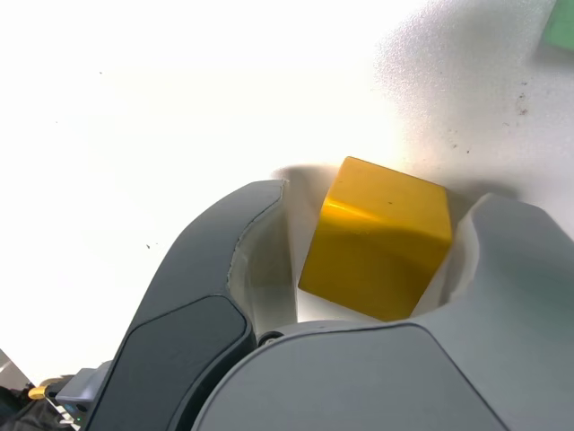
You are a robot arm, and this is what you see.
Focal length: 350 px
**What is the depth value of the yellow cube located at x=381, y=238 (centimetres)?**
roughly 10.7 cm

**What is the depth value of the spot at x=139, y=126 (centimetres)?**
roughly 16.6 cm

**What is the depth value of the spot at x=57, y=254 (centimetres)?**
roughly 24.0 cm

